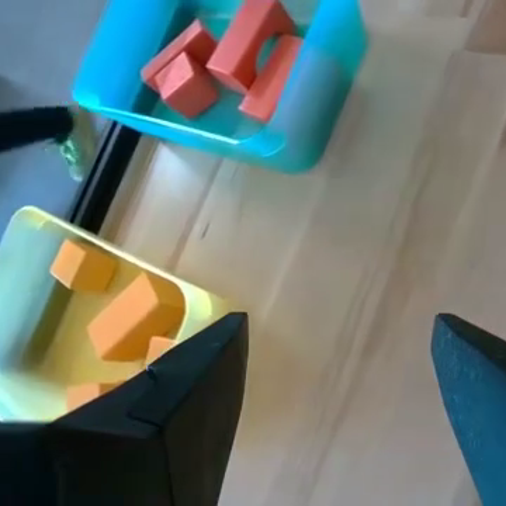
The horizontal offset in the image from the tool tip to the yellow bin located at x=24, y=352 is 23 cm left.
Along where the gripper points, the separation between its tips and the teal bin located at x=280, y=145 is 16 cm.
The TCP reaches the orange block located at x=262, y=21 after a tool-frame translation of 4 cm left, 10 cm up and 24 cm forward.
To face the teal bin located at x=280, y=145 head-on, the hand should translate 3 cm left and 3 cm up.
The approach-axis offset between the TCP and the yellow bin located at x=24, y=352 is 21 cm.
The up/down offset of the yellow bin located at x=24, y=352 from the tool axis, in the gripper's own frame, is 13 cm down.
